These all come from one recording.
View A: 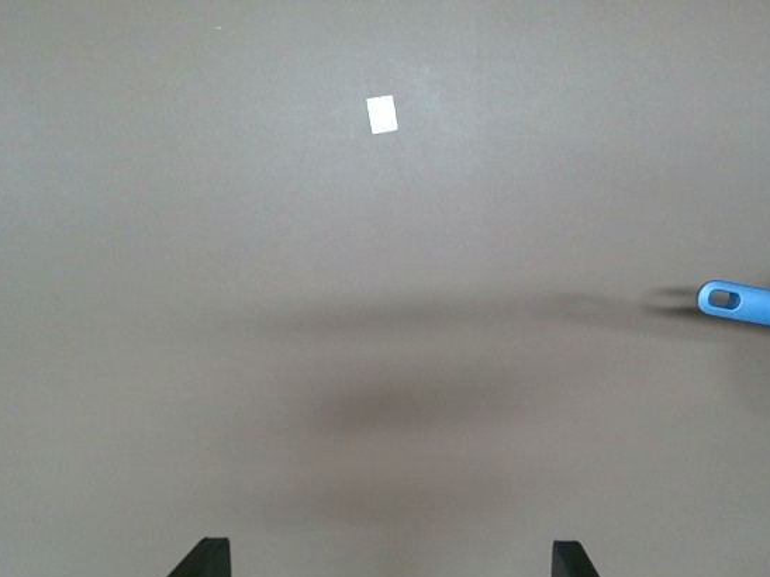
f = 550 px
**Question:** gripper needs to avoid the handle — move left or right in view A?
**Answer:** left

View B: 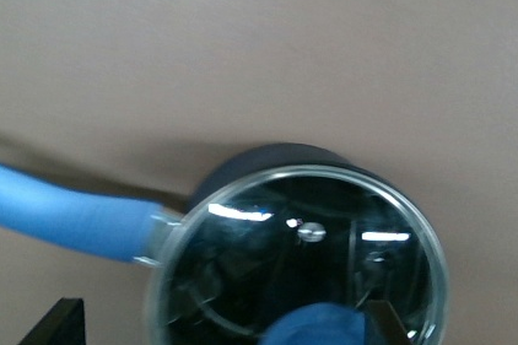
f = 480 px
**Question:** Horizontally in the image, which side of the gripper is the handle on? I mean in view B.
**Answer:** left

